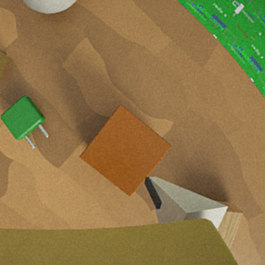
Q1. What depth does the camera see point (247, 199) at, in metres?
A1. ~0.273 m.

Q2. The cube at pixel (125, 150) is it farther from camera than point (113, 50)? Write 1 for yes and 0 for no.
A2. 0

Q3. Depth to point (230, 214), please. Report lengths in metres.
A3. ~0.236 m.

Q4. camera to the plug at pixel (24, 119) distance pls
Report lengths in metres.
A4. ~0.228 m.

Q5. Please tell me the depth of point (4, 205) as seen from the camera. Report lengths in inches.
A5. ~9.8 in.

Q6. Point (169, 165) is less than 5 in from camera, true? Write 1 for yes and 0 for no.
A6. 0

